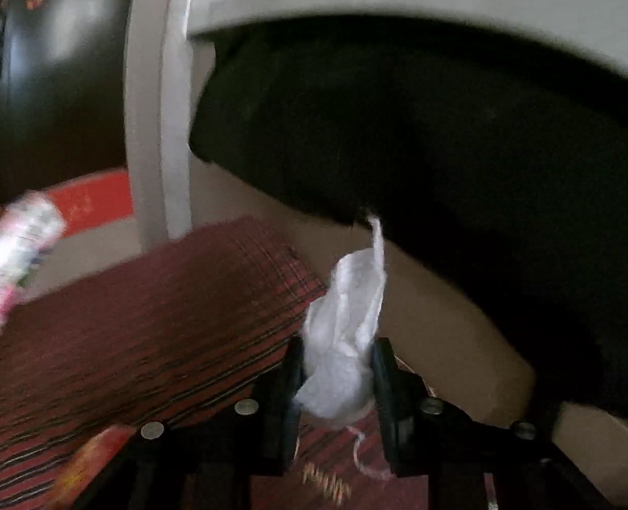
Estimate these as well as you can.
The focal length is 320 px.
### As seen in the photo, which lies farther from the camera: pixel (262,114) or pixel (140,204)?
pixel (140,204)

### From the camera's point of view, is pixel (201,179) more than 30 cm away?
yep

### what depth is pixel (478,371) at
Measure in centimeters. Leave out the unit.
22.2

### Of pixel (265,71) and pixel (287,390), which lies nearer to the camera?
pixel (287,390)

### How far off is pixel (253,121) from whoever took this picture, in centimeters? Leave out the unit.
31.5

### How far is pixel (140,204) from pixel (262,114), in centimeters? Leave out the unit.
47.5

